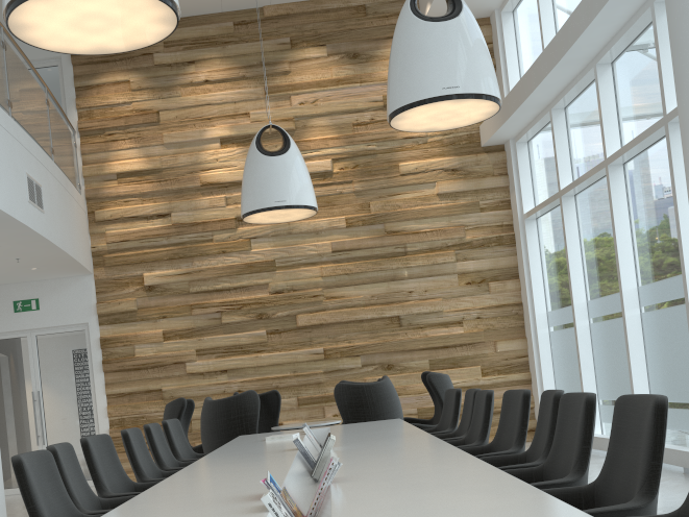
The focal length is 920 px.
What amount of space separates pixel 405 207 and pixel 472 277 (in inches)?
54.9

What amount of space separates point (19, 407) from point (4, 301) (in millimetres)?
1565

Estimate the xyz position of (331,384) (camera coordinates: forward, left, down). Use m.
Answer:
(13.23, 0.18, 1.81)

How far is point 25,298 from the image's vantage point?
13503 millimetres

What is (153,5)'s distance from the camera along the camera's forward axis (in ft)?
15.5

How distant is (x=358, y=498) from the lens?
3038 millimetres

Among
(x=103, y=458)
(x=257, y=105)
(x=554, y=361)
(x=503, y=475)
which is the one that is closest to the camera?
(x=503, y=475)

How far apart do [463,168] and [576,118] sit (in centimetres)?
247

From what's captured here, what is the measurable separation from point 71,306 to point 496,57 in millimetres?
7130

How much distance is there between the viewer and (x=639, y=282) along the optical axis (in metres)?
9.85

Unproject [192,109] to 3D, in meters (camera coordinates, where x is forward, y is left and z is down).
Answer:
(13.80, 2.23, -2.15)

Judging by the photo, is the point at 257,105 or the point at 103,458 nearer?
the point at 103,458

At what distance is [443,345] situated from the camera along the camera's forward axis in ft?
43.4

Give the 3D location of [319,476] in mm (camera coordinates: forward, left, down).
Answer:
(5324, 146, 1279)

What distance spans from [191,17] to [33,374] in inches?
226

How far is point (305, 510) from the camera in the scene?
390 cm

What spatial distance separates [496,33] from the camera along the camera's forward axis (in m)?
13.6

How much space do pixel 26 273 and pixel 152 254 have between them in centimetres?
178

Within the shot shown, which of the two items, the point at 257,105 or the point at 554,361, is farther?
the point at 257,105

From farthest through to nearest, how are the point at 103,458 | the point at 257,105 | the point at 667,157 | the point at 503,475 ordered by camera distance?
1. the point at 257,105
2. the point at 667,157
3. the point at 103,458
4. the point at 503,475

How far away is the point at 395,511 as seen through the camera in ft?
8.74

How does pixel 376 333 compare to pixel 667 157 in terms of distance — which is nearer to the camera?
pixel 667 157

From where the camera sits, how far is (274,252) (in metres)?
13.5
